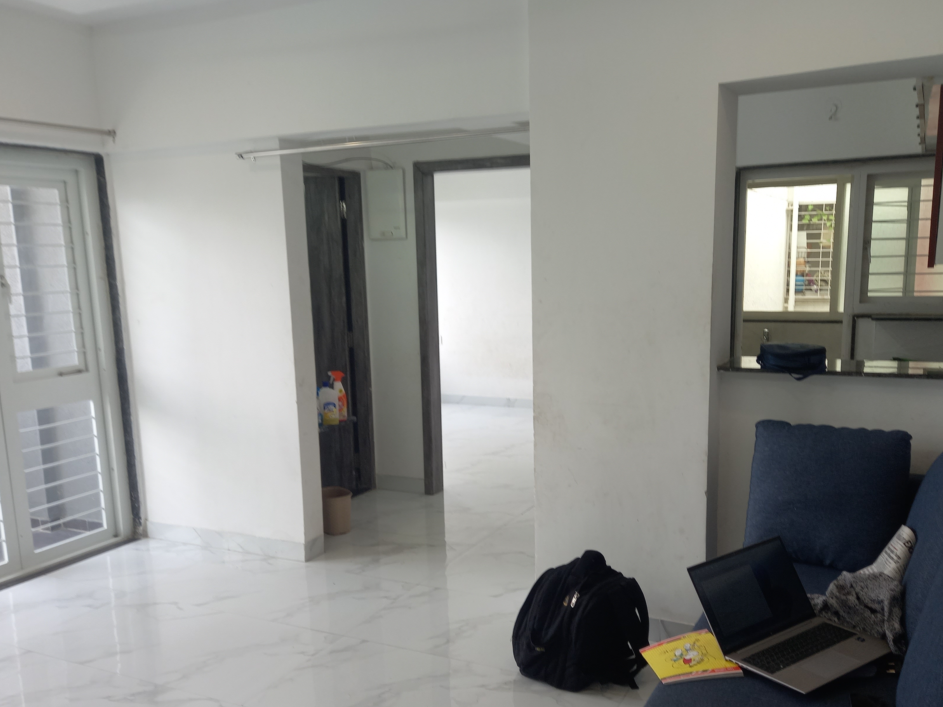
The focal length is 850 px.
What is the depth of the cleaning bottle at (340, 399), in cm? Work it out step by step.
Edge pixels: (335, 370), (344, 422)
Physical span ≈ 29.5 cm
Span in the image = √((344 − 335)² + (422 − 370)²) = 53 px
Depth = focal length × physical span ÷ span in the image = 850 × 29.5 ÷ 53 = 473.1 cm
